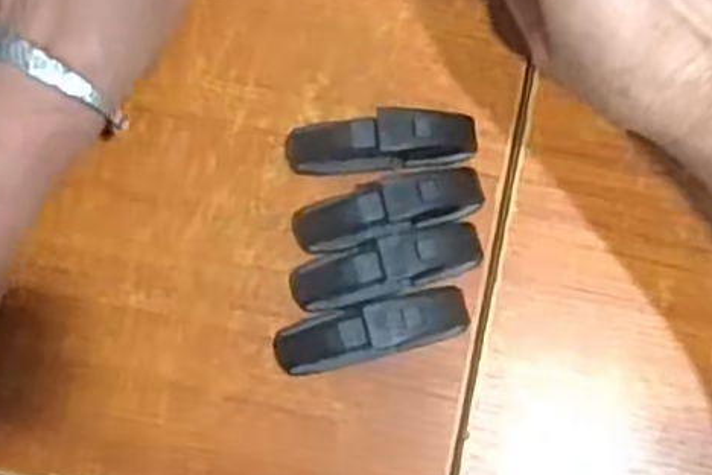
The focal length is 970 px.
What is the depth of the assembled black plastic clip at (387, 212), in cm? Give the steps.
Endpoints: (292, 232), (481, 184)
Real size ≈ 7.8 cm
Size in the image = √((481 - 292)² + (232 - 184)²) = 195 px
Distance = focal length × real size / size in the image = 970 × 7.8 / 195 = 38.8 cm
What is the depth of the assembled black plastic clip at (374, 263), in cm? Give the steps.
Endpoints: (292, 295), (480, 243)
Real size ≈ 7.8 cm
Size in the image = √((480 - 292)² + (295 - 243)²) = 195 px
Distance = focal length × real size / size in the image = 970 × 7.8 / 195 = 38.8 cm
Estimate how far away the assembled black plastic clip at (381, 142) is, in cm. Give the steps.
Endpoints: (284, 153), (475, 129)
Real size ≈ 7.8 cm
Size in the image = √((475 - 284)² + (153 - 129)²) = 193 px
Distance = focal length × real size / size in the image = 970 × 7.8 / 193 = 39.2 cm
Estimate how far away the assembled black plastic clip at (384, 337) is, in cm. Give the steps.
Endpoints: (274, 356), (466, 308)
Real size ≈ 7.8 cm
Size in the image = √((466 - 274)² + (356 - 308)²) = 198 px
Distance = focal length × real size / size in the image = 970 × 7.8 / 198 = 38.2 cm
